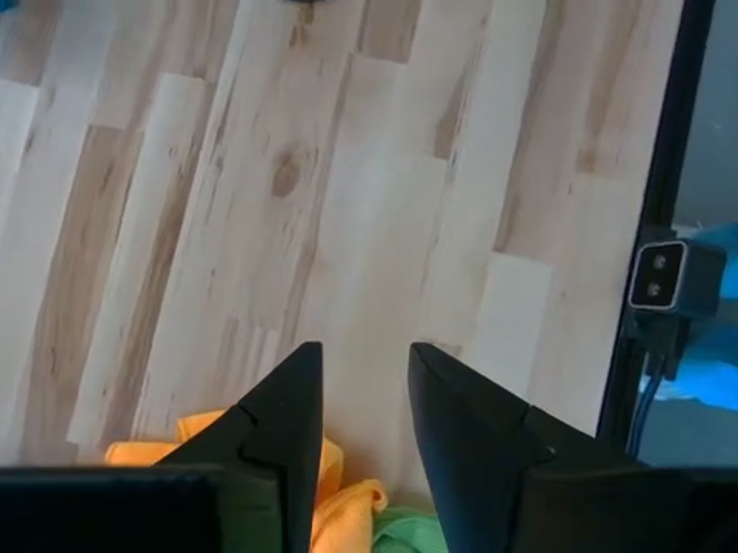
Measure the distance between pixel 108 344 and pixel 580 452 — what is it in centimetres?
34.9

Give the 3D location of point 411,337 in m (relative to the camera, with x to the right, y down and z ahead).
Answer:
(0.029, 0.042, 0.349)

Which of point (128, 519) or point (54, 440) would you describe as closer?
point (128, 519)

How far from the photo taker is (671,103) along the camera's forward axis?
36.7cm

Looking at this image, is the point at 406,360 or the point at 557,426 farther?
the point at 406,360

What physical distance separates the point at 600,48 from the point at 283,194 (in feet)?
0.815

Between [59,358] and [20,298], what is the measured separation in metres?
0.053

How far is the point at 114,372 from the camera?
0.339 m

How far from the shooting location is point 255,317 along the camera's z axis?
34.5 cm

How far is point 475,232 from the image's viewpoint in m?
0.355

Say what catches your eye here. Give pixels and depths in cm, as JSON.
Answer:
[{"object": "orange towel", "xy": [348, 501], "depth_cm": 29.7}]

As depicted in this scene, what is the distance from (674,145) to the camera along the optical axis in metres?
0.365

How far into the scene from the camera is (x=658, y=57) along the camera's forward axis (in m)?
0.369

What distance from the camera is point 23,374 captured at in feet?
1.101

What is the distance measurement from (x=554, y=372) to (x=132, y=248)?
0.308 metres

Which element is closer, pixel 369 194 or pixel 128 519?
pixel 128 519

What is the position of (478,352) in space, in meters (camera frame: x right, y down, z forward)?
(0.075, 0.053, 0.350)

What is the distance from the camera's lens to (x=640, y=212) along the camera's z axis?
0.363 meters
